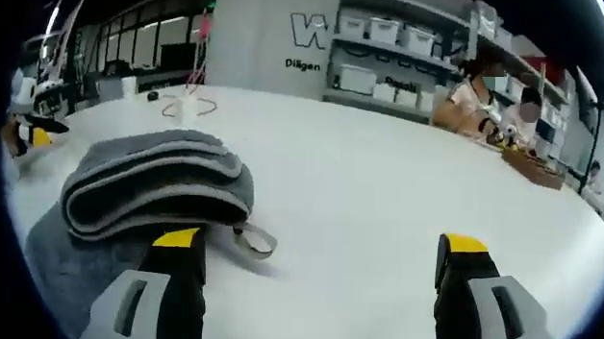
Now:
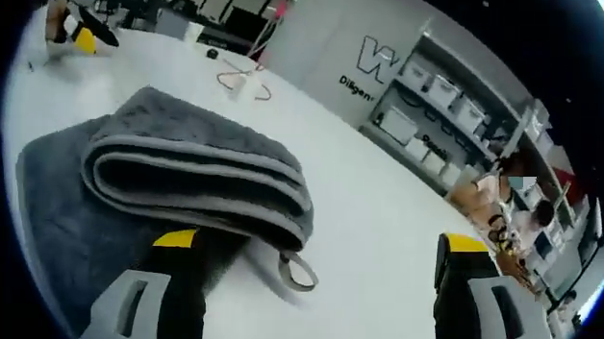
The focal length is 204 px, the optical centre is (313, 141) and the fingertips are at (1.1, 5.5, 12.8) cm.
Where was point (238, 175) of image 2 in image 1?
[154, 165]
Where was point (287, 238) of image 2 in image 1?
[224, 208]
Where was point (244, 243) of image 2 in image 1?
[205, 232]
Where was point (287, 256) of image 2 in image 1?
[239, 228]
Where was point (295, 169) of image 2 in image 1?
[207, 143]
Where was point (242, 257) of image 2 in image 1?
[209, 246]
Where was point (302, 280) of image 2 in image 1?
[261, 247]
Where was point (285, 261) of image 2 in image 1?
[238, 233]
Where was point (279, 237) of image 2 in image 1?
[217, 210]
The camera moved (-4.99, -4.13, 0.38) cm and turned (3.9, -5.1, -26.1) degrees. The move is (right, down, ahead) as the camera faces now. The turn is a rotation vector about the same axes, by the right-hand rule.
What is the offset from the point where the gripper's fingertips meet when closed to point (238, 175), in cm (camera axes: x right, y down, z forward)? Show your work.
In image 1: (154, 165)
Lens distortion: too large to triangulate
Depth ~ 11.0 cm
Right of the camera ~ -4.3 cm
Down from the camera ~ 1.9 cm
Offset = (right, down, depth) - fingertips = (-4.3, 1.9, 11.0) - (1.1, 5.5, 12.8) = (-5.4, -3.6, -1.8) cm
Is that point where the fingertips would close? no
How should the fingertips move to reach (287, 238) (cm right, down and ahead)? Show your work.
In image 1: (224, 208)
Lens distortion: too large to triangulate
Depth ~ 13.8 cm
Right of the camera ~ -2.0 cm
Down from the camera ~ 7.2 cm
Offset = (right, down, depth) - fingertips = (-2.0, 7.2, 13.8) - (1.1, 5.5, 12.8) = (-3.1, 1.7, 1.0) cm
Is that point where the fingertips would close? maybe
